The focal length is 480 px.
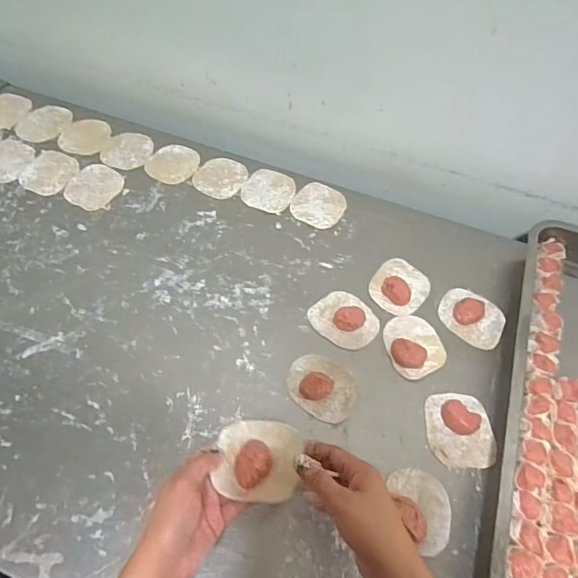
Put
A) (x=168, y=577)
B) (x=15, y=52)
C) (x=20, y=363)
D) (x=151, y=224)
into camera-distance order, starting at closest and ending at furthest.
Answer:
(x=168, y=577) < (x=20, y=363) < (x=151, y=224) < (x=15, y=52)

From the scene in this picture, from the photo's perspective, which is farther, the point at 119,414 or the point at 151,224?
the point at 151,224

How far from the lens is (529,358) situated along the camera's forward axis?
56.8 cm

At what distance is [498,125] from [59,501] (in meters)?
0.691

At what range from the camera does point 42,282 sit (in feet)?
2.039

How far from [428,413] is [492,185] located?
353 mm

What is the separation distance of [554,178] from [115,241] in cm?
61.4

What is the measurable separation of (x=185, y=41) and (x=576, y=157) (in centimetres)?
58.3

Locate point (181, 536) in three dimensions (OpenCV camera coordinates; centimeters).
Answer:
(-8.7, 20.1, 38.9)

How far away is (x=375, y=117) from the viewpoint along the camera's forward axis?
67.7 cm

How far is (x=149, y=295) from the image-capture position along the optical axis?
62.0 centimetres

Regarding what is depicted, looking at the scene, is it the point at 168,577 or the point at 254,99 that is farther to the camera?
the point at 254,99

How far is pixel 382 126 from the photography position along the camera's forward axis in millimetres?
681

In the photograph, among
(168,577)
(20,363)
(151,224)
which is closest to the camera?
(168,577)

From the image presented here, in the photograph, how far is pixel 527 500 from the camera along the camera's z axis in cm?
47.9

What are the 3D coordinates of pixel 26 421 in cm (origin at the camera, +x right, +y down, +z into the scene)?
(-28.7, 14.5, 52.5)

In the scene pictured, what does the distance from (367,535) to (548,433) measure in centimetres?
26.8

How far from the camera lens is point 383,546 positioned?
36.1 cm

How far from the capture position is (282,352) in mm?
584

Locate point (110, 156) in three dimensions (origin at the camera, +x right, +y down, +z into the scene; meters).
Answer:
(-0.278, -0.206, 0.749)

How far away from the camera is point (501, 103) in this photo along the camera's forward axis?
0.628m

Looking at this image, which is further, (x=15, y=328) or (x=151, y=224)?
(x=151, y=224)

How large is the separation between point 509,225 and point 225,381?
487 mm
